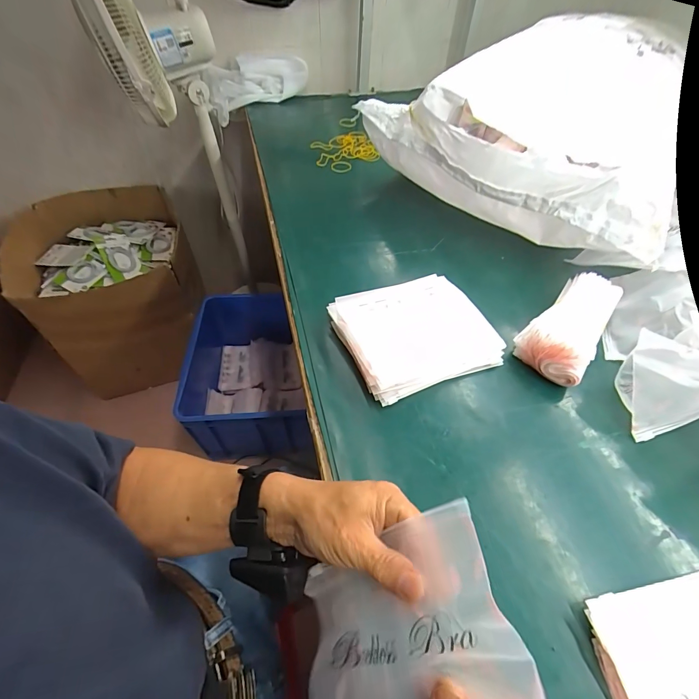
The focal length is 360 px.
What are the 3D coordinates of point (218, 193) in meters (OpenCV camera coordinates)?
(-0.423, -0.506, 1.167)

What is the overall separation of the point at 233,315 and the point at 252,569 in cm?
106.9

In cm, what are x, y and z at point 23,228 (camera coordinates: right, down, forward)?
(-106.4, -39.3, 117.7)

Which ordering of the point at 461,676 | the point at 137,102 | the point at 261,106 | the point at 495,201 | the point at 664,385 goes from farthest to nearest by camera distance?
the point at 261,106, the point at 137,102, the point at 495,201, the point at 664,385, the point at 461,676

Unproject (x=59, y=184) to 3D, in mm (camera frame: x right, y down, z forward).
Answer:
(-1000, -570, 1243)

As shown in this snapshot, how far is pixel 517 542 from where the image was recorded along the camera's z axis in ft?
1.167

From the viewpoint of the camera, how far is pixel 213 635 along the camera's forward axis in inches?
14.30

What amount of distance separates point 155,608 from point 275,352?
1105mm

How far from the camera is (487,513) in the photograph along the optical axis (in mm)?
371

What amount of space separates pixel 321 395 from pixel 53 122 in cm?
133.2

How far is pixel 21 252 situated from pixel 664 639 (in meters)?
1.616

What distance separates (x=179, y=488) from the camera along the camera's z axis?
0.328 m

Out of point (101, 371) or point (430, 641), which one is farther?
point (101, 371)

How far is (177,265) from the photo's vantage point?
1280 millimetres

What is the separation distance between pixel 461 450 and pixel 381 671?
8.63 inches

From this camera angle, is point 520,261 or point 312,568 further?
point 520,261

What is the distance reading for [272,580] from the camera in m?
0.305

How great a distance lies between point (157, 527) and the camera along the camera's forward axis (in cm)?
31.9

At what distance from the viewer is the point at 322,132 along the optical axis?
1.052 metres

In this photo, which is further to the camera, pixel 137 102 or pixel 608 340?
pixel 137 102

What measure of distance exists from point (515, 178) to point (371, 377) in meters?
0.408

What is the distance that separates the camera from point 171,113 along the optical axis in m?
0.863

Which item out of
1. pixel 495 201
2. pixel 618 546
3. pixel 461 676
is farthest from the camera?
pixel 495 201
